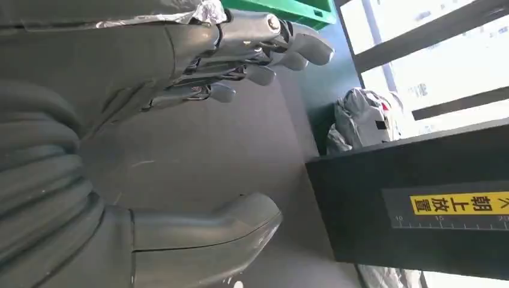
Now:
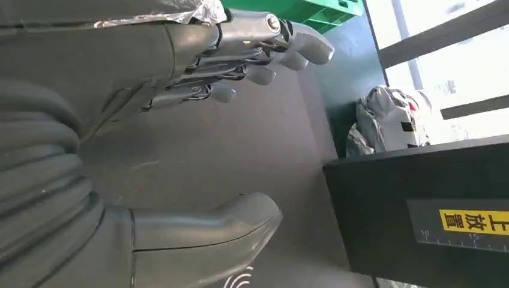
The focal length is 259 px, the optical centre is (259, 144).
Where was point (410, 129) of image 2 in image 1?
[384, 127]
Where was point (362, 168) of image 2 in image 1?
[341, 163]
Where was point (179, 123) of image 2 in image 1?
[172, 125]
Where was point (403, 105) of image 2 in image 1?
[377, 105]
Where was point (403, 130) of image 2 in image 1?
[378, 128]
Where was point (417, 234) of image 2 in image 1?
[392, 220]
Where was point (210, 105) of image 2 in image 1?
[201, 107]
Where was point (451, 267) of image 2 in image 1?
[423, 247]
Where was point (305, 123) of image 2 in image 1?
[287, 123]
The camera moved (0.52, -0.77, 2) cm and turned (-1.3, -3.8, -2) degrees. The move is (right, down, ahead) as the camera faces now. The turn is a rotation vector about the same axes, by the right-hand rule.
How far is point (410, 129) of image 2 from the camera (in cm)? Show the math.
Match in image 1: (384, 127)
Lens distortion: small
Without the rotation = (384, 127) rotated by (1.3, 3.8, 2) degrees = (407, 125)
Shift in y = 125 - 129 = -4 px, too small to triangulate
Depth by eye ≈ 41.1 cm
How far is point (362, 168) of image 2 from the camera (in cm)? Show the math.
Match in image 1: (341, 163)
Lens distortion: small
Without the rotation = (341, 163) rotated by (1.3, 3.8, 2) degrees = (360, 161)
Shift in y = 161 - 168 = -7 px, too small to triangulate
Depth by eye ≈ 30.9 cm
